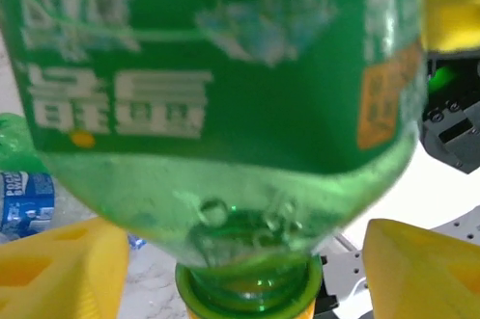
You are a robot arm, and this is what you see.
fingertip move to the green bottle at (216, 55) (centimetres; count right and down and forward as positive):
-0.3, -5.9, -3.0
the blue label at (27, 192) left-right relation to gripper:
left
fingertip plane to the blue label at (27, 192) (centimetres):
21.1
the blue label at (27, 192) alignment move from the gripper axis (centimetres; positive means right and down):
-21.4, 17.0
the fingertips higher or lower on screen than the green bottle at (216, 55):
lower
